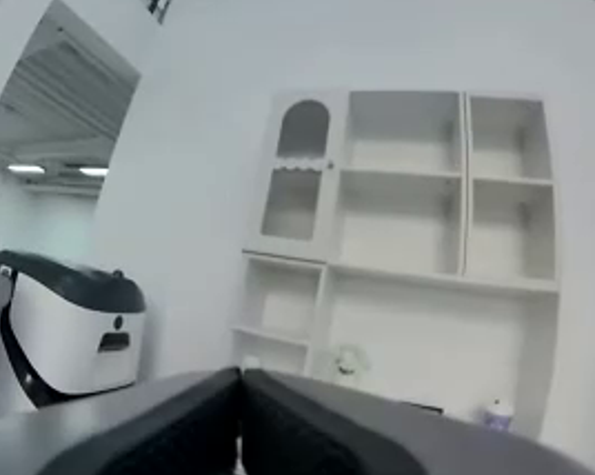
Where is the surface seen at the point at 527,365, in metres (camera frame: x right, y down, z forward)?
(0.755, 0.424, 0.989)

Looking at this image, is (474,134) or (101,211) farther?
(101,211)

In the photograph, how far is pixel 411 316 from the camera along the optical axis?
1175 mm

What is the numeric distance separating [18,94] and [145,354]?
3.375 m

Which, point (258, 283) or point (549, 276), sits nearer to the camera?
point (549, 276)

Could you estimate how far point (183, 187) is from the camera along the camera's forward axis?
5.193 feet

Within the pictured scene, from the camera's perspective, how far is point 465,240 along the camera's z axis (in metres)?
0.955

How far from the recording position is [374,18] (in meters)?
1.526

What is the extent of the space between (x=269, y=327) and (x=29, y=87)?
346.7cm

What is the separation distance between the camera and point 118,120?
312.9cm

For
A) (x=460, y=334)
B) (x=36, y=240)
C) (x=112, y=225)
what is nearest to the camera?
(x=460, y=334)

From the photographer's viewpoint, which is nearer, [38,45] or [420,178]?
[420,178]

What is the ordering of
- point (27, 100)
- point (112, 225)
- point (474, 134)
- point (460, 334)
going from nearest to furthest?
1. point (460, 334)
2. point (474, 134)
3. point (112, 225)
4. point (27, 100)

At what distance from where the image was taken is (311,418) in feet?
0.266

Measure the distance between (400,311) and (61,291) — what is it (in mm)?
1153

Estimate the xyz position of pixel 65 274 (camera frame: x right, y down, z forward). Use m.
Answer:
(-0.768, 0.139, 0.961)

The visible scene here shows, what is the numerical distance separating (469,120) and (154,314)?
4.949 feet

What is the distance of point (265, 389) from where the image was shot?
0.320ft

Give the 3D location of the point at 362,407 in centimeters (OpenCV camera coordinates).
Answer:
(1.8, 4.6, 8.8)

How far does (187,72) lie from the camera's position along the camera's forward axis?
180.1 cm

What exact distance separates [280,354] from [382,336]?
381mm

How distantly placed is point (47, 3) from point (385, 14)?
5.901 ft

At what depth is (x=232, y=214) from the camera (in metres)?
1.464
